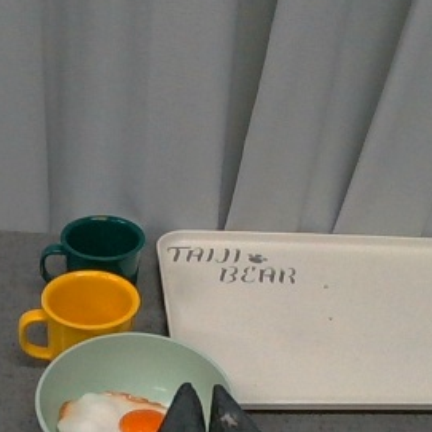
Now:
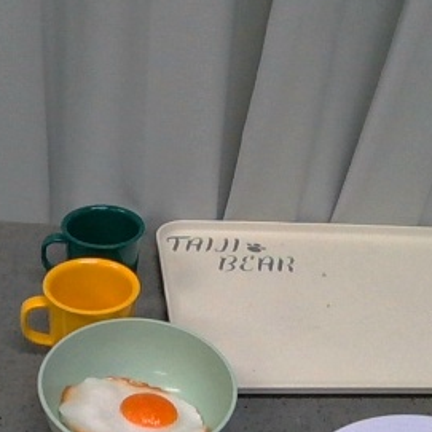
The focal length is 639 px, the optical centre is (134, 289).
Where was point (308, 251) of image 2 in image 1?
[310, 262]
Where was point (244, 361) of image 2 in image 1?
[246, 376]
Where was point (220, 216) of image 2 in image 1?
[221, 226]
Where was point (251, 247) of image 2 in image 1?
[252, 258]
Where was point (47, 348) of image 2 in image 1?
[45, 362]
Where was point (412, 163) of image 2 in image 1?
[415, 174]
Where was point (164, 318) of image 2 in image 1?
[165, 331]
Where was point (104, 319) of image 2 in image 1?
[103, 334]
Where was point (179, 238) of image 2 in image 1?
[180, 248]
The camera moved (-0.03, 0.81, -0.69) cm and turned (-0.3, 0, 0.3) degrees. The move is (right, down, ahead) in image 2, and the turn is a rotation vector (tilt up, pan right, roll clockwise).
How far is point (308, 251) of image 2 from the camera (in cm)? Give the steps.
Match in image 1: (310, 262)
Lens distortion: small
With the camera's turn undone = (310, 262) rotated by (0.3, 0, -0.3) degrees = (310, 258)
Disparity in y = 258 − 251 = 7 px, too small to triangulate
Depth ≈ 69.3 cm
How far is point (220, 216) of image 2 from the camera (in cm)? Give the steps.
Match in image 1: (221, 226)
Lens distortion: small
With the camera's turn undone = (221, 226) rotated by (0.3, 0, -0.3) degrees = (221, 222)
Disparity in y = 222 − 216 = 6 px, too small to triangulate
Depth ≈ 72.1 cm
